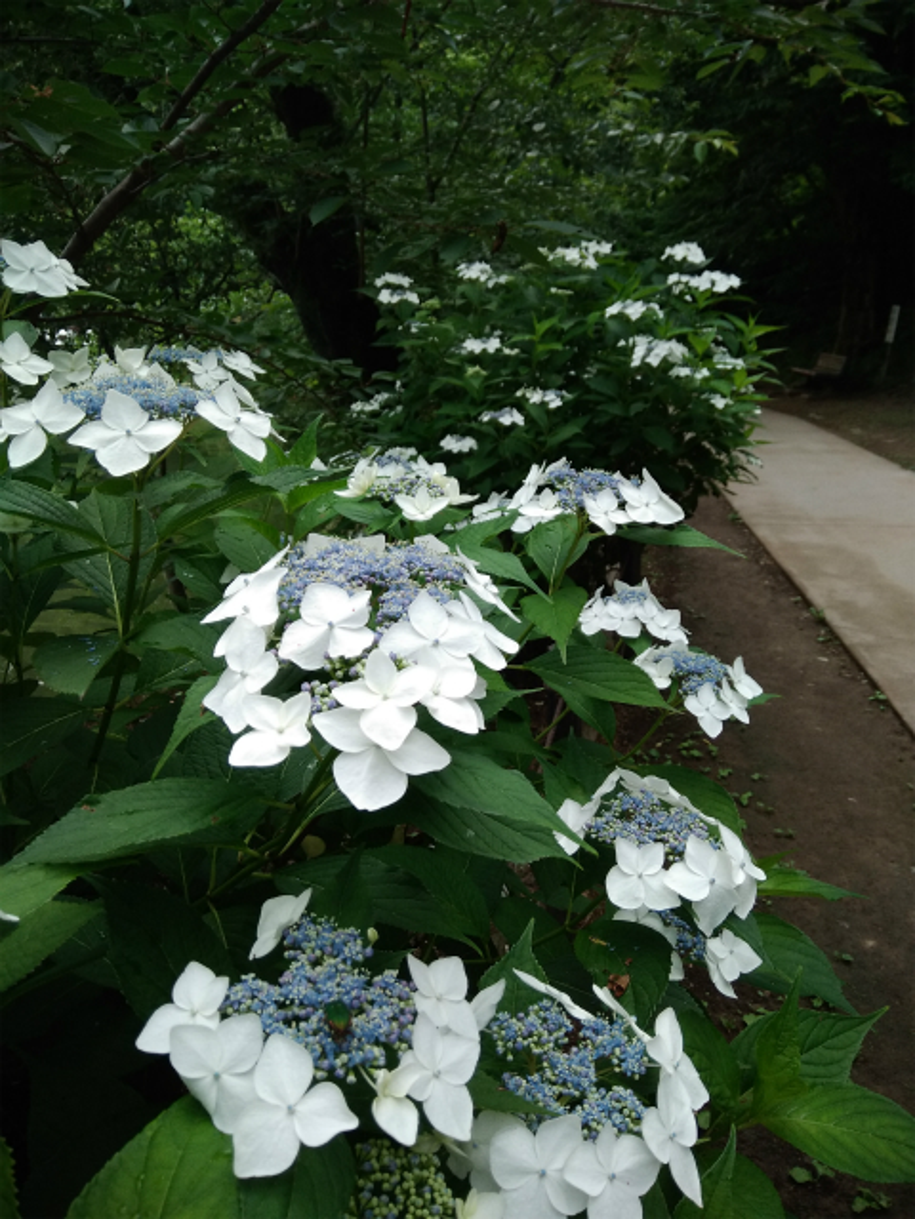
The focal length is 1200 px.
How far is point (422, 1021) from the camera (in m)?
0.507
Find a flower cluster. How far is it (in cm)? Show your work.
Location: (365, 658)
Endpoints: (208, 692), (494, 627)
Size in the image = sqrt((494 - 208)^2 + (692 - 627)^2) = 293 px
Real size ≈ 13.7 cm
Distance = focal length * real size / size in the image = 1200 * 13.7 / 293 = 56.1 cm
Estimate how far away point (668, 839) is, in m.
0.685
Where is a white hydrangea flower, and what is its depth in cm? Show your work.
Location: (124, 435)
Endpoints: (71, 437), (180, 433)
Size in the image = sqrt((180 - 71)^2 + (437 - 433)^2) = 109 px
Real size ≈ 6.2 cm
Distance = focal length * real size / size in the image = 1200 * 6.2 / 109 = 68.3 cm
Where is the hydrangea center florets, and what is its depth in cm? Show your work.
Location: (330, 1000)
Endpoints: (248, 974), (410, 1042)
Size in the image = sqrt((410 - 248)^2 + (1042 - 974)^2) = 176 px
Real size ≈ 7.5 cm
Distance = focal length * real size / size in the image = 1200 * 7.5 / 176 = 51.1 cm
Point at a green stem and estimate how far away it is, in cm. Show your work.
Location: (121, 629)
Endpoints: (94, 766), (140, 480)
Size in the image = sqrt((140 - 94)^2 + (766 - 480)^2) = 290 px
Real size ≈ 18.6 cm
Distance = focal length * real size / size in the image = 1200 * 18.6 / 290 = 77.0 cm
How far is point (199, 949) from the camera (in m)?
0.572
